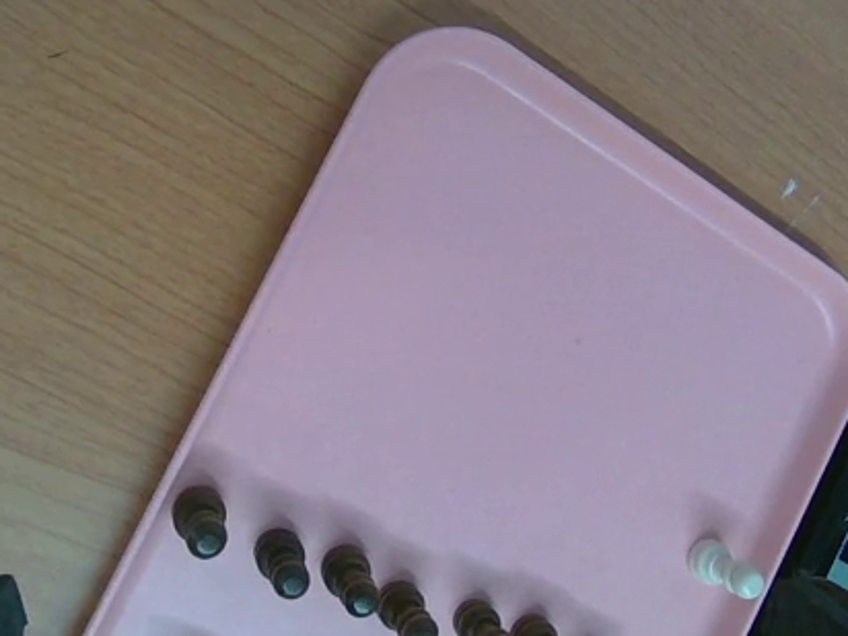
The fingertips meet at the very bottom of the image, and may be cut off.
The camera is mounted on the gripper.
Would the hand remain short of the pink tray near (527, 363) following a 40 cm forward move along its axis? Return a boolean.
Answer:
false
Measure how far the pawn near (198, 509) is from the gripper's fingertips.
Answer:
approx. 15.2 cm
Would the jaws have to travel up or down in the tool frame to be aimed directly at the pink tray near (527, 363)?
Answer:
down
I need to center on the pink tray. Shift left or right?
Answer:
right
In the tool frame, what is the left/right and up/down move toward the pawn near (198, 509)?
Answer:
left: 5.7 cm; down: 7.3 cm
